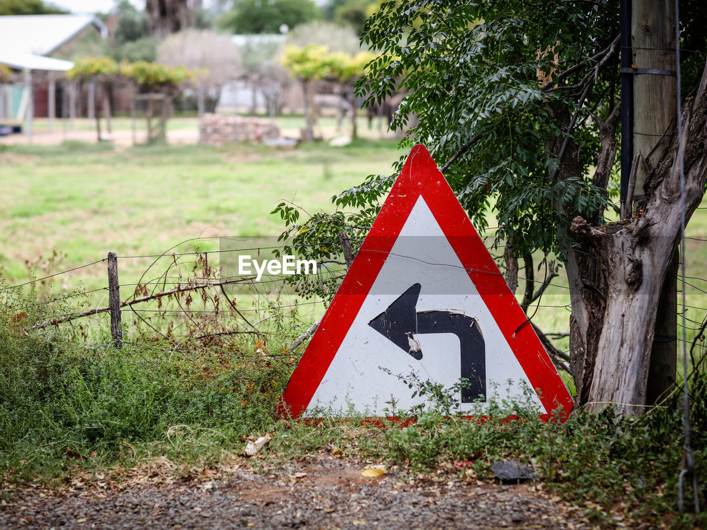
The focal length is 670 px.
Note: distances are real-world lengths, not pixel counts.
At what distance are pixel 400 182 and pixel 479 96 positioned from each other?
2.34ft

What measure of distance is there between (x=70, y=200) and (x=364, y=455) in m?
14.7

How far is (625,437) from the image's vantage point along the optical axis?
3.53m

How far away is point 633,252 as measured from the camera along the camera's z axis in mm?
3704

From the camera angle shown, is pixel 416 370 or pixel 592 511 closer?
pixel 592 511

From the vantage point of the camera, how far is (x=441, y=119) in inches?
182

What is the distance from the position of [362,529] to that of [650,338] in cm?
193

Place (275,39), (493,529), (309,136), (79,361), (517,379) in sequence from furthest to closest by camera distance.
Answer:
(275,39) → (309,136) → (79,361) → (517,379) → (493,529)

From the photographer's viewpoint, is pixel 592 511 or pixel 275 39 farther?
pixel 275 39

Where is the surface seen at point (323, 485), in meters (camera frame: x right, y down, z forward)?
(-0.15, 1.11, 3.38)

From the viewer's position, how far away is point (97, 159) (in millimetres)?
21698

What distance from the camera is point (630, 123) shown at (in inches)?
154

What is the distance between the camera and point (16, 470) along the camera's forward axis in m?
3.52

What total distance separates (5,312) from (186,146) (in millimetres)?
20507

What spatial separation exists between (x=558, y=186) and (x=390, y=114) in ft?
102

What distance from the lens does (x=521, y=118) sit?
4.07 metres

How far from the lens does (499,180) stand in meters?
4.15

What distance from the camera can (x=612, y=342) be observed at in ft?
12.4

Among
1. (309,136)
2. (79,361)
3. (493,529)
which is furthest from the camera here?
(309,136)

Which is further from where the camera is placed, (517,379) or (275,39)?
(275,39)

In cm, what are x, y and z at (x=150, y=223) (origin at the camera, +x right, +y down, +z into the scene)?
(-441, -90, 1448)

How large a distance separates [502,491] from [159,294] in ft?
10.1

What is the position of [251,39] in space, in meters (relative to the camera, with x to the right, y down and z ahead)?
(-6.63, -14.67, 43.55)
